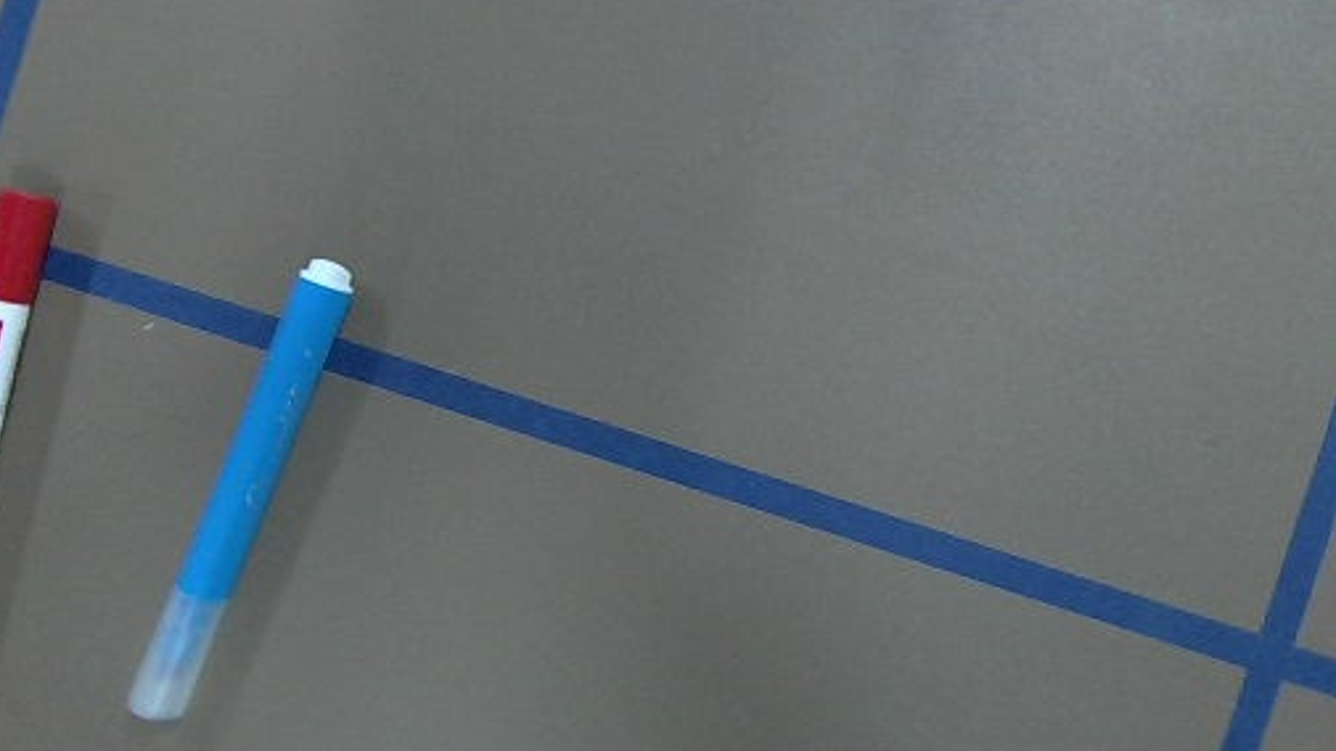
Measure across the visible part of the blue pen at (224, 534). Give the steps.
True size ≈ 13.5 cm
Edge pixels: (150, 718), (335, 265)
Size in the image = √((335 − 150)² + (718 − 265)²) = 489 px
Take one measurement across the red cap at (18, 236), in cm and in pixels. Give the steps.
True size ≈ 3.0 cm
Edge pixels: (3, 299), (29, 194)
Size in the image = √((29 − 3)² + (299 − 194)²) = 108 px
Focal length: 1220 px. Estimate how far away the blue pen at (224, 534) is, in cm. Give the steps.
Distance from the camera = focal length × true size ÷ size in the image = 1220 × 13.5 ÷ 489 = 33.7 cm
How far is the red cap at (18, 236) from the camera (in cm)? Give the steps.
Distance from the camera = focal length × true size ÷ size in the image = 1220 × 3.0 ÷ 108 = 33.9 cm
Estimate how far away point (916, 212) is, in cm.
34.3
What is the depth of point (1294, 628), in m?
0.338
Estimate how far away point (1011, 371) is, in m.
0.342
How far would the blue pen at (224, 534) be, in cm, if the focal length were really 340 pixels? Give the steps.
Distance from the camera = focal length × true size ÷ size in the image = 340 × 13.5 ÷ 489 = 9.4 cm
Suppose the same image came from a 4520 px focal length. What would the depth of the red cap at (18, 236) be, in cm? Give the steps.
Distance from the camera = focal length × true size ÷ size in the image = 4520 × 3.0 ÷ 108 = 125.6 cm
